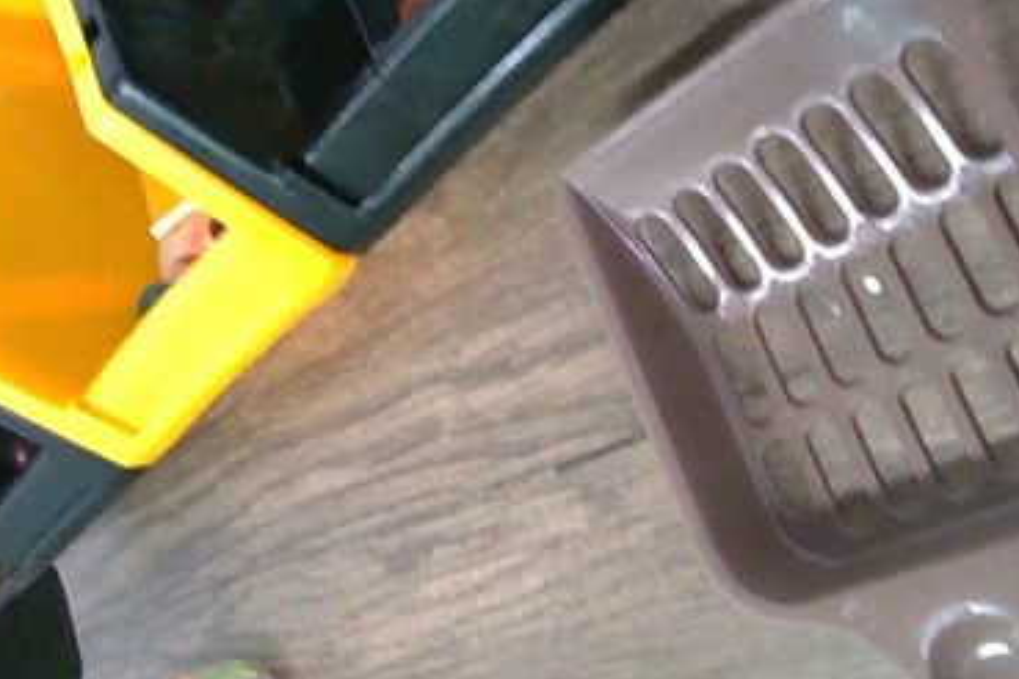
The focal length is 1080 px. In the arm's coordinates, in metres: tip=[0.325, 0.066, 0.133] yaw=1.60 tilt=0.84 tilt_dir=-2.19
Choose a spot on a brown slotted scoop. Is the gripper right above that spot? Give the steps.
Brown slotted scoop: at (904, 390)
Where the gripper would land: (1015, 457)
Offset right in the picture ≈ -0.021 m
Offset up in the picture ≈ 0.010 m
Picture right, in the arm's axes = (cos(yaw), sin(yaw)) = (cos(1.60), sin(1.60)) = (-0.029, 1.000)
Picture up, in the arm's axes = (-sin(yaw), cos(yaw)) = (-1.000, -0.029)
Move = offset right × picture right + offset up × picture up = -0.021 × (-0.029, 1.000) + 0.010 × (-1.000, -0.029) = (-0.009, -0.021) m
Goal = tip + move = (0.325, 0.066) + (-0.009, -0.021) = (0.316, 0.045) m
Length of the move = √((-0.009)² + (-0.021)²) = 0.023 m
Lined up (within 0.02 m)? 0.023 ≥ 0.02, so no
